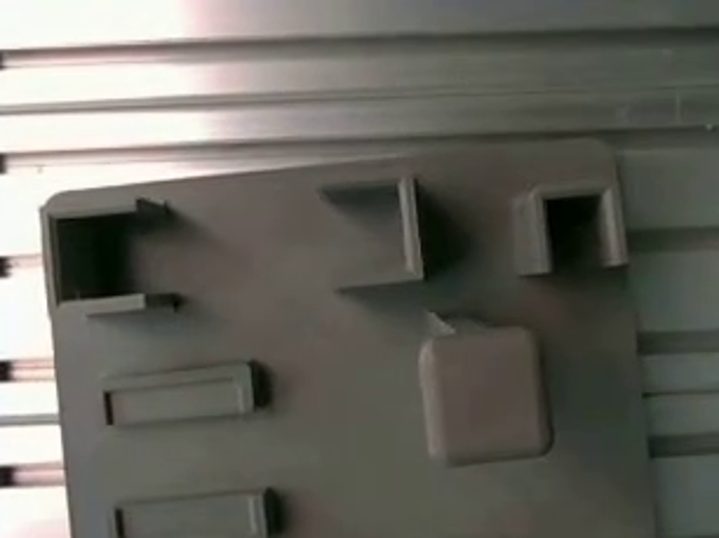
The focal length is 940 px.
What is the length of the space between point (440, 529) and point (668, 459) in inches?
3.59

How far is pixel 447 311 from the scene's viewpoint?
34.7 centimetres

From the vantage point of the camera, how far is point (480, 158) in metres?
0.347

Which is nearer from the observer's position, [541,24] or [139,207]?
[139,207]

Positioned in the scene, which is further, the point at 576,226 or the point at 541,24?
the point at 541,24

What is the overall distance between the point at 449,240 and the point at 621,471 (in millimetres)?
108

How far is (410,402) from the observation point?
0.347 meters

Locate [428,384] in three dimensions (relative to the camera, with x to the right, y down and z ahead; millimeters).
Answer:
(16, 26, 212)

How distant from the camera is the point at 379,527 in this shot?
34.8cm

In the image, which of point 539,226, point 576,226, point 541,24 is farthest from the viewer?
point 541,24

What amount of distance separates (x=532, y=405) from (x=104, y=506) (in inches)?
8.03

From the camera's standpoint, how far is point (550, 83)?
35.3 cm

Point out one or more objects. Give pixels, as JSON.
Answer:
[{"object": "grey holder plate", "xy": [363, 287]}]

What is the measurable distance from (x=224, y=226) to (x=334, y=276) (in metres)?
0.045

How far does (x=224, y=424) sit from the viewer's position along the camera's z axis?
0.351 metres

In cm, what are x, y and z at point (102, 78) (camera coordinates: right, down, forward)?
(-9.8, -7.3, 36.2)

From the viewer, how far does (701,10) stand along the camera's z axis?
0.350 meters

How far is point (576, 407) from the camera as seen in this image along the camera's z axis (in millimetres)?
345
